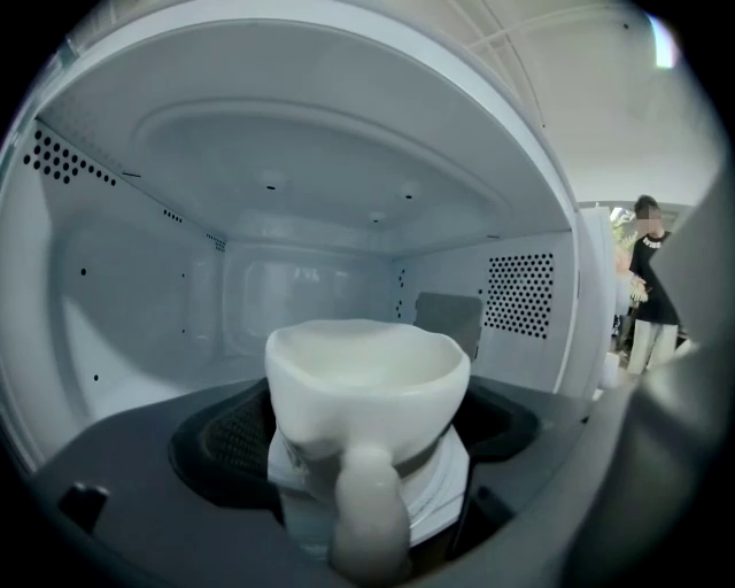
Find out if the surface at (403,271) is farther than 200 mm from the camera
yes

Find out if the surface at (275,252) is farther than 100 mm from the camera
yes

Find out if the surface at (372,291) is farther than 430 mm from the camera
no

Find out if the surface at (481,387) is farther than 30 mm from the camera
yes

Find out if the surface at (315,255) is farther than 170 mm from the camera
yes

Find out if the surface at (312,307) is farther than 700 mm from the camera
no

